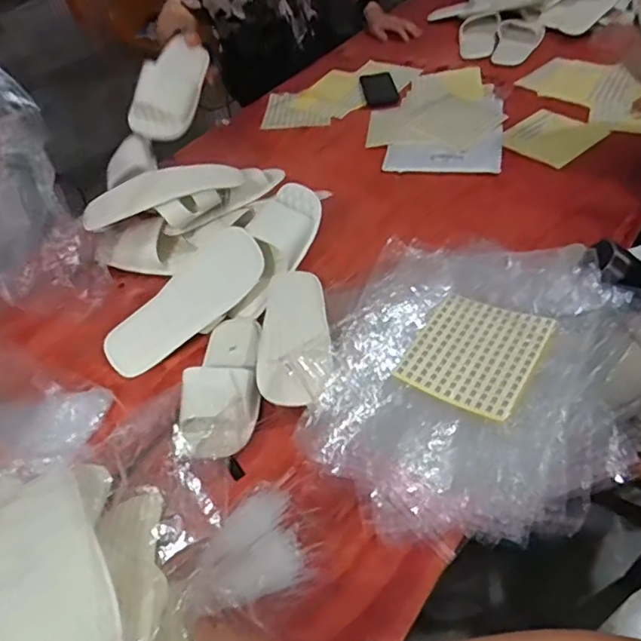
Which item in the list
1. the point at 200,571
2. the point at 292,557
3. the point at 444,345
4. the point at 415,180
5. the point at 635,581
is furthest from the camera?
the point at 415,180

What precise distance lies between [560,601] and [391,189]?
845mm

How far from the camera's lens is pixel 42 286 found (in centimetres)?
92.5

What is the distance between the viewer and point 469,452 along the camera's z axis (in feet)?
2.198

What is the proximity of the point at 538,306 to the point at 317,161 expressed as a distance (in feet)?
2.017

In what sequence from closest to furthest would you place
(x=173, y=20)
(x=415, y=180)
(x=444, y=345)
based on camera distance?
(x=444, y=345), (x=415, y=180), (x=173, y=20)

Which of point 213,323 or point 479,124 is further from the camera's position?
point 479,124

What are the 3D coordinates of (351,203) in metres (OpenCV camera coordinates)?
(0.057, -0.220, 1.059)

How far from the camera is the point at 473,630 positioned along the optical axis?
1008 mm

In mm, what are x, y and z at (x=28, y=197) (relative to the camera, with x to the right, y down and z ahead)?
(-466, -197, 900)

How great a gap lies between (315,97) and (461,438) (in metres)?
1.067

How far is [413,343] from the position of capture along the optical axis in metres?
0.800

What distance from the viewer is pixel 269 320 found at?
2.610 ft

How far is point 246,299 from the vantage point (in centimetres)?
89.7

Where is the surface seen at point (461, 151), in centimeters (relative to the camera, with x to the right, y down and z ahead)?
(28.7, -34.4, 115.0)

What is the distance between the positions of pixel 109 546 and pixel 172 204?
54.7 cm

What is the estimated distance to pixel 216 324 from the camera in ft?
2.811

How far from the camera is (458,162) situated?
1.129 m

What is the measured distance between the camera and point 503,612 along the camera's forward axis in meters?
1.015

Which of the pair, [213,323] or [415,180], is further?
[415,180]

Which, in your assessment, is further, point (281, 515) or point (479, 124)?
point (479, 124)

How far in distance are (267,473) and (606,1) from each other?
1611 millimetres

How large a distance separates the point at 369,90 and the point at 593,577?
1214mm
